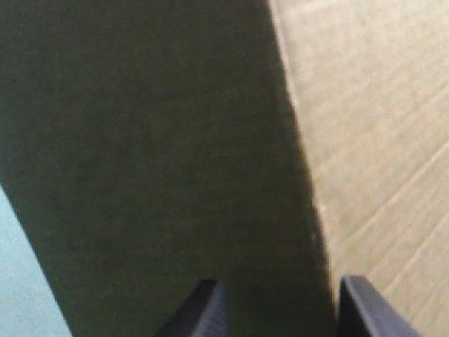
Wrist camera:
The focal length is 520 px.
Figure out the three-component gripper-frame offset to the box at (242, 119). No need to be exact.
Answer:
9 millimetres to the left / 44 millimetres up / 8 millimetres forward
